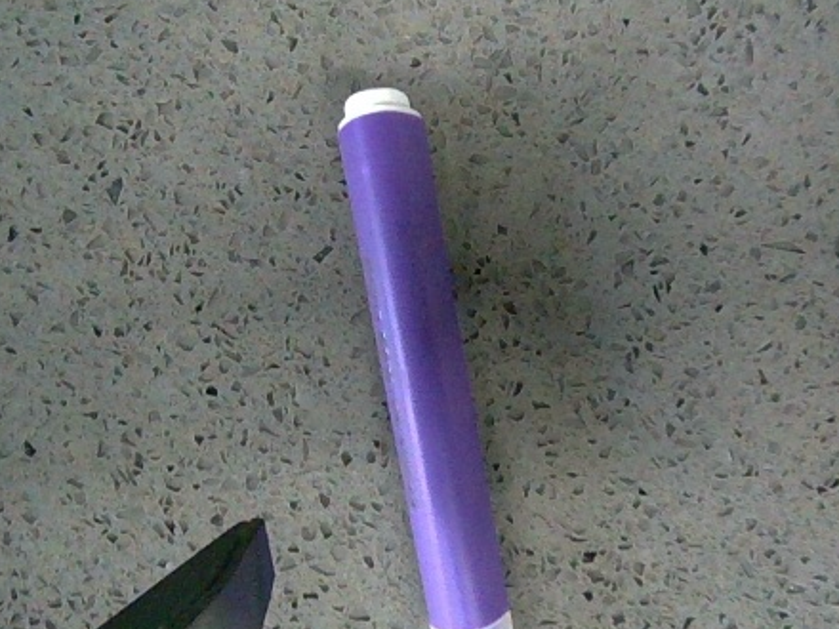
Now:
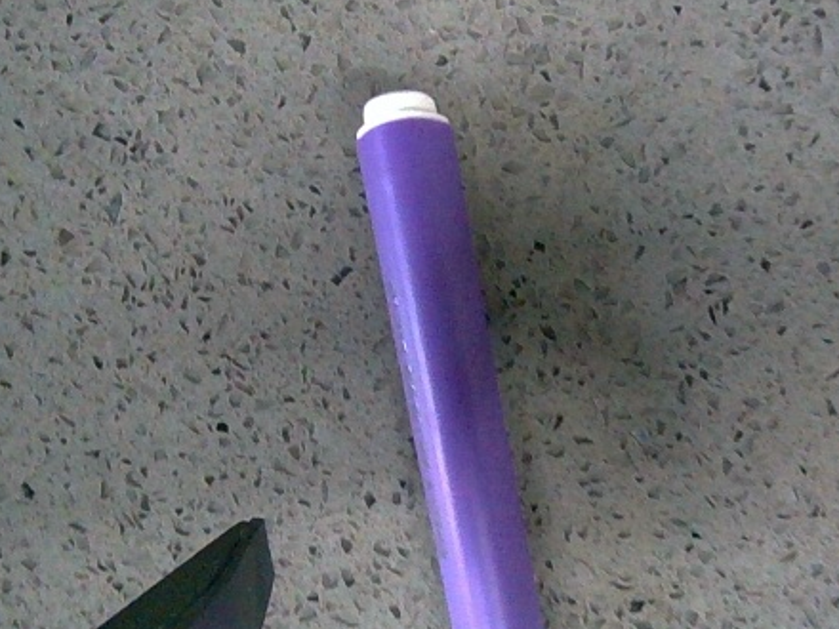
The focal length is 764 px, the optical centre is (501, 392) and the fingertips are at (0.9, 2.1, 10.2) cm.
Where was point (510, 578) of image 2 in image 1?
[473, 529]
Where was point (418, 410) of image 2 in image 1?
[391, 375]
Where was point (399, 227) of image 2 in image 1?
[375, 210]
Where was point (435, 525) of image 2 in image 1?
[406, 480]
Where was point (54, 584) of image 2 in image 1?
[52, 536]
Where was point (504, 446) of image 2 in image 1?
[469, 410]
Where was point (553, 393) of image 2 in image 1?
[514, 362]
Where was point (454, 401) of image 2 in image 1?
[425, 368]
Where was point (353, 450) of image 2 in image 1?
[332, 413]
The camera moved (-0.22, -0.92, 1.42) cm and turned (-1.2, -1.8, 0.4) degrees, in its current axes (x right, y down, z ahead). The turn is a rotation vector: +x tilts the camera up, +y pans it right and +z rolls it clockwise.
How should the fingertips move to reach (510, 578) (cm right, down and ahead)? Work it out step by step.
Same point in image 1: (473, 529)
Lens distortion: small
With the camera's turn undone = (473, 529) rotated by (1.2, 1.8, -0.4) degrees = (498, 513)
Parallax in y = 513 - 578 = -65 px
Pixels from centre = 513 - 392 = 121 px
Depth = (focal length * move down - pixels from centre * move ahead) / parallax = (764 * (-0.92) - 121 * 1.42) / (-65) = (-702.88 - 171.82) / (-65) = -874.7 / (-65) = 13.5 cm
Right of the camera = (x - centre x) * depth / focal length = (510 - 501) * 13.5 / 764 = 0.2 cm
Down from the camera = (y - centre y) * depth / focal length = (578 - 392) * 13.5 / 764 = 3.3 cm
From the fingertips = (right, down, depth) - fingertips = (0.2, 3.3, 13.5) - (0.9, 2.1, 10.2) = (-0.7, 1.2, 3.3) cm
Between the fingers? no
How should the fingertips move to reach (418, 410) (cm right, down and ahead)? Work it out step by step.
Same point in image 1: (391, 375)
Lens distortion: small
With the camera's turn undone = (391, 375) rotated by (1.2, 1.8, -0.4) degrees = (415, 360)
Parallax in y = 360 - 410 = -50 px
Pixels from centre = 360 - 392 = -32 px
Depth = (focal length * move down - pixels from centre * move ahead) / parallax = (764 * (-0.92) - (-32) * 1.42) / (-50) = (-702.88 - (-45.44)) / (-50) = -657.44 / (-50) = 13.1 cm
Right of the camera = (x - centre x) * depth / focal length = (418 - 501) * 13.1 / 764 = -1.4 cm
Down from the camera = (y - centre y) * depth / focal length = (410 - 392) * 13.1 / 764 = 0.3 cm
From the fingertips = (right, down, depth) - fingertips = (-1.4, 0.3, 13.1) - (0.9, 2.1, 10.2) = (-2.3, -1.8, 2.9) cm
Between the fingers? no
